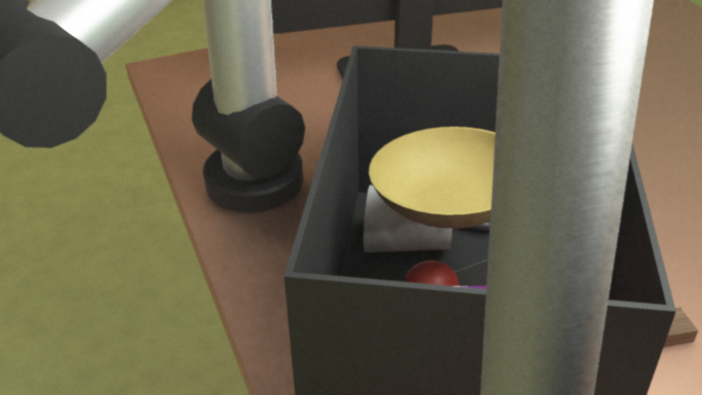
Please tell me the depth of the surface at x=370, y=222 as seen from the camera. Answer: 90.6 cm.
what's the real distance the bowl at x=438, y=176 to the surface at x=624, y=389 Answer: 31.2 cm.
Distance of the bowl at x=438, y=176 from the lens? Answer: 85.9 cm.
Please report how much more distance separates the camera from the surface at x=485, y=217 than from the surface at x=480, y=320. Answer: 12.3 cm.
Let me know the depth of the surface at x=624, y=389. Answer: 64.1 cm.
